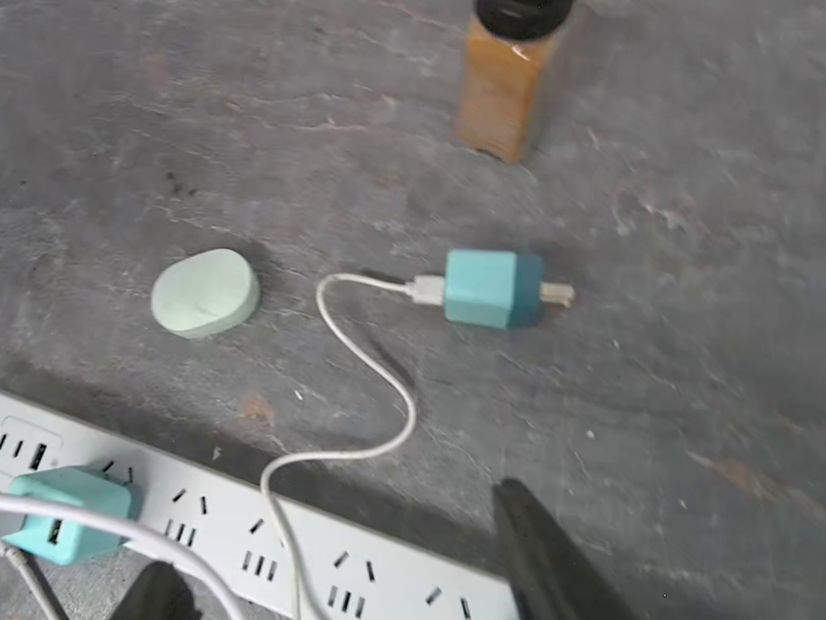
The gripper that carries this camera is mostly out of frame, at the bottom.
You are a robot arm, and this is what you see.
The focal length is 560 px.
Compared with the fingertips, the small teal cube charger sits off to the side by 7.2 centimetres right.
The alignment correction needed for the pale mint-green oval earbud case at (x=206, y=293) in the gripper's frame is 8.7 centimetres left and 6.0 centimetres down.
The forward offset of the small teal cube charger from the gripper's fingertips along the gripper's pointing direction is 19.9 centimetres.
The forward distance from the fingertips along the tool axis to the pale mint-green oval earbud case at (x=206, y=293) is 23.0 centimetres.
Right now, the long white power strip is 18.5 centimetres from the gripper tips.
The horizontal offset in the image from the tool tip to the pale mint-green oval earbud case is 8.7 centimetres left.
